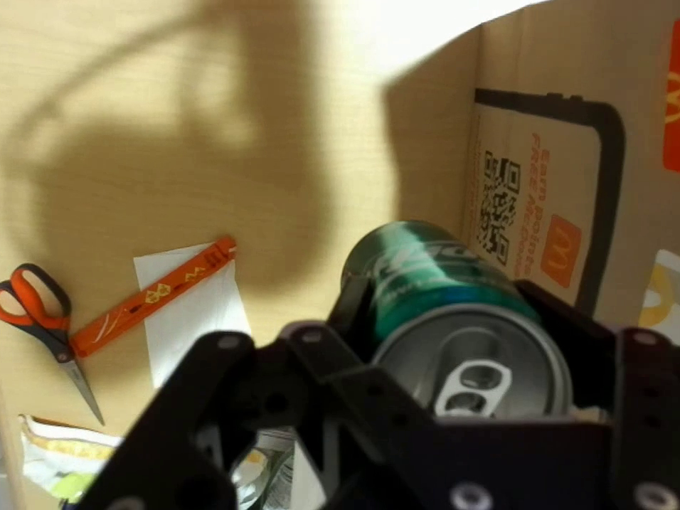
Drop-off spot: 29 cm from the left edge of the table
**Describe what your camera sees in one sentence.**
A black gripper holds a green drink can over a light wooden surface, with scissors, an orange-red strip, a white piece of paper and a McDonald's paper bag nearby.

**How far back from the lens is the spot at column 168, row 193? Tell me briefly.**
0.518 meters or so.

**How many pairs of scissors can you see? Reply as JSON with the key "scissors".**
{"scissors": 1}

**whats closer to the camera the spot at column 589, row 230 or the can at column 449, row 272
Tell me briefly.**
It's the can at column 449, row 272.

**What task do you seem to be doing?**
Picking up or moving a drink can

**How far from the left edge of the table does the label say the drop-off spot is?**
The label puts the drop-off spot 29 cm from the left edge of the table.

